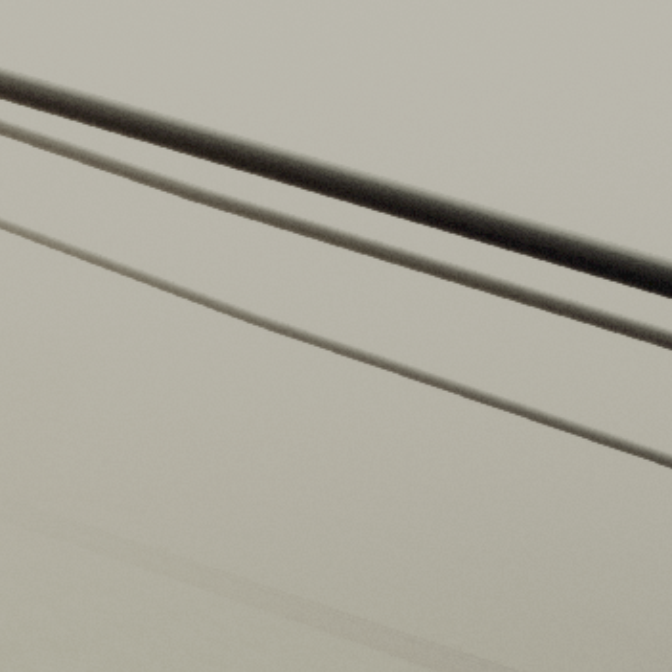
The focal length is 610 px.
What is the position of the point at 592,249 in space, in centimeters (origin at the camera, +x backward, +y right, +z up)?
(-120, 51, 17)

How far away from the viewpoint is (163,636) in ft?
110

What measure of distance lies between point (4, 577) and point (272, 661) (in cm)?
1666

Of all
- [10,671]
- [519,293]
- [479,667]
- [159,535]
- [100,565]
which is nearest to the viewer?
[519,293]

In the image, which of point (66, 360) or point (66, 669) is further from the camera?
point (66, 360)

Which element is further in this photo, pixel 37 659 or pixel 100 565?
pixel 100 565

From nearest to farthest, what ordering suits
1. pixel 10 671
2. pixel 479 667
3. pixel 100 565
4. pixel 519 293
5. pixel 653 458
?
pixel 519 293
pixel 653 458
pixel 10 671
pixel 479 667
pixel 100 565

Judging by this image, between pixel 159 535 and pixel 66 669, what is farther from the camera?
pixel 159 535

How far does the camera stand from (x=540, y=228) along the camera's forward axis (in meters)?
1.25

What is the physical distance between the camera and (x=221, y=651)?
33262 mm

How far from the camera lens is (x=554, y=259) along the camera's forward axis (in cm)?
124
